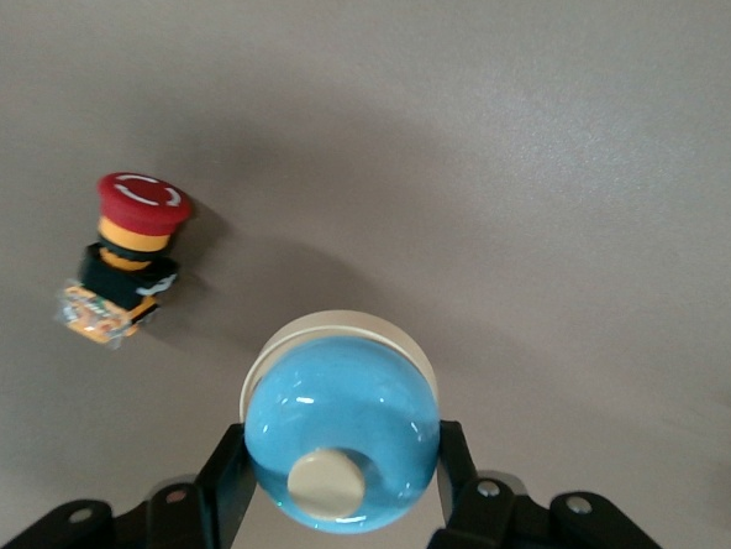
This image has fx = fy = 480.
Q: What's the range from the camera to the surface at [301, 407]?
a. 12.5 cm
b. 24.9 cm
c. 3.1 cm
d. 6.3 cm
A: a
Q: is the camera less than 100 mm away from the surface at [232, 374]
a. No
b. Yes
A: a
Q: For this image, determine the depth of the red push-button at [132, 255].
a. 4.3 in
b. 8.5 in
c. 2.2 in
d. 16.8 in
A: b
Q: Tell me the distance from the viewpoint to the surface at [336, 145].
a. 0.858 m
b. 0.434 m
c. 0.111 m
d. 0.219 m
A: d
